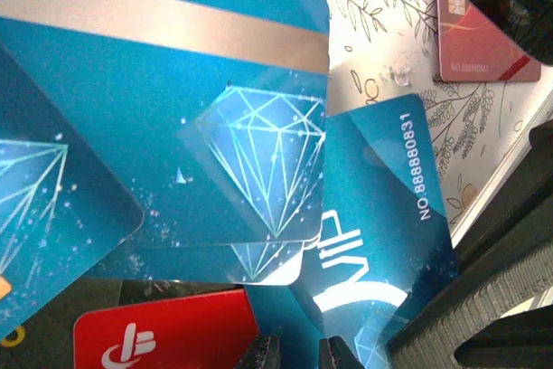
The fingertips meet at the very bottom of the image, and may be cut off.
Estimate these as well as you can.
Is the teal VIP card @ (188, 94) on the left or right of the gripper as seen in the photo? left
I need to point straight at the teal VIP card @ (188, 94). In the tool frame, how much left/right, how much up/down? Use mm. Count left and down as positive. [23, -61]
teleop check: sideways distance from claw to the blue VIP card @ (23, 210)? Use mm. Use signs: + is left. 48
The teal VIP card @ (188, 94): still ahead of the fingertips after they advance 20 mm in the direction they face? no
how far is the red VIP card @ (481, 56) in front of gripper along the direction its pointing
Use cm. 9.2
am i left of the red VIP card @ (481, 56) yes
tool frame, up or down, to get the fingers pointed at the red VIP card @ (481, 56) up
